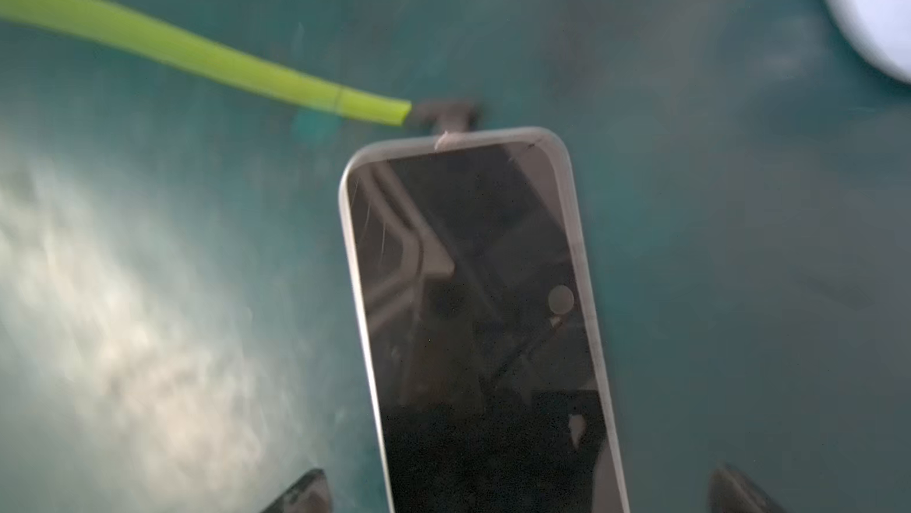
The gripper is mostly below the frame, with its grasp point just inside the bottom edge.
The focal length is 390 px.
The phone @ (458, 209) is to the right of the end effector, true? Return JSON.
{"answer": false}
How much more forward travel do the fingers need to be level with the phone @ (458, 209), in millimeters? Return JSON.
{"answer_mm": 74}
